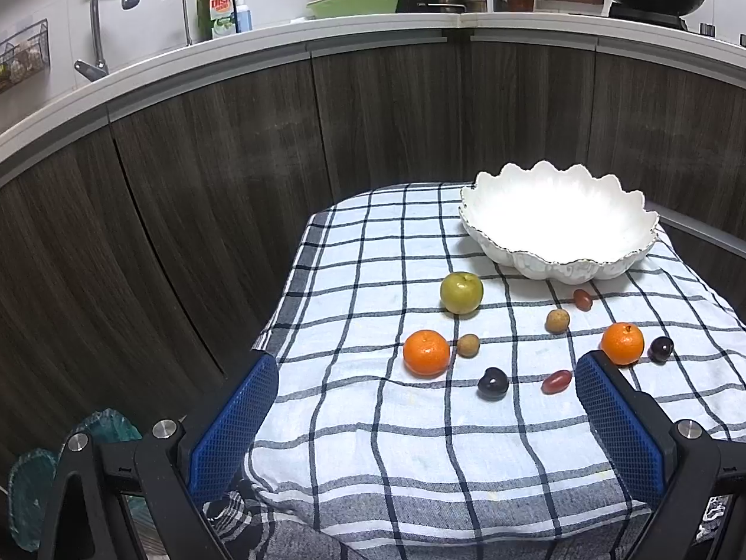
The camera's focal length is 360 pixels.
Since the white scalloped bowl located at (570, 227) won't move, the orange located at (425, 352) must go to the right in the image to meet it.
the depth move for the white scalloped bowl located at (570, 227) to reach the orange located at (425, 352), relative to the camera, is closer
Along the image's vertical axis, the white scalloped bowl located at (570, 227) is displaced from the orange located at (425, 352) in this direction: up.
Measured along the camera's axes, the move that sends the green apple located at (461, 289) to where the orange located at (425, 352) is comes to 3.8 centimeters left, 5.2 centimeters down and 6.1 centimeters back.
